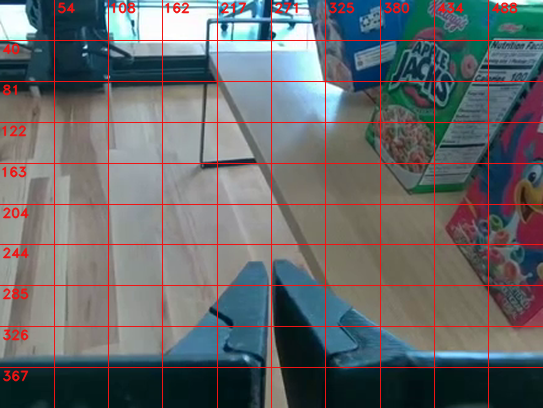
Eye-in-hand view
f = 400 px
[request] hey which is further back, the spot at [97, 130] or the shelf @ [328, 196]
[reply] the spot at [97, 130]
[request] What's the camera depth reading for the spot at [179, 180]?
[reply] 48.2 cm
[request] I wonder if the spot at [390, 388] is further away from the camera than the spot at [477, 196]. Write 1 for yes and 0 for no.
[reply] 0
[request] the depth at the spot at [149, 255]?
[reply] 38.9 cm
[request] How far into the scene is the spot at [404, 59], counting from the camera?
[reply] 27.3 cm
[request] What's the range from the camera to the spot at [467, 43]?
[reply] 22.5 cm
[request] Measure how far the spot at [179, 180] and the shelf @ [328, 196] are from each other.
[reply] 26.3 cm
